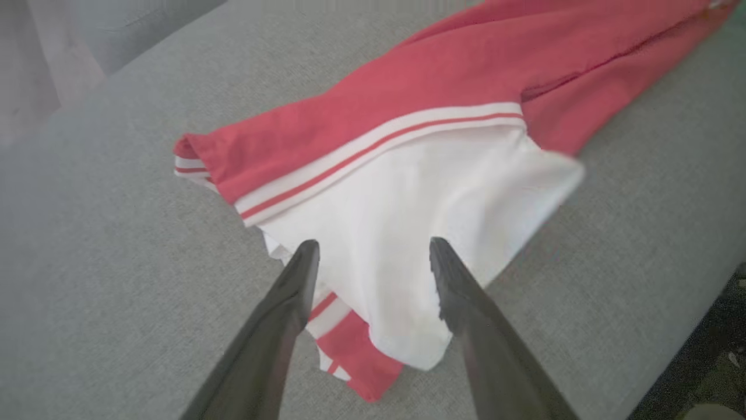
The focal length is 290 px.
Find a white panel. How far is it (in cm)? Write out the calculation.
Pixel: (408, 192)
Endpoints: (342, 301), (480, 128)
Span in pixels = sqrt((480 - 342)^2 + (301 - 128)^2) = 221 px
Real span: about 11.2 cm
Distance from the camera = focal length * real span / span in pixels = 290 * 11.2 / 221 = 14.7 cm
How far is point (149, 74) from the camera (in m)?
0.250
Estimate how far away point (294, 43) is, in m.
0.232
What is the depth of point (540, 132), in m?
0.162
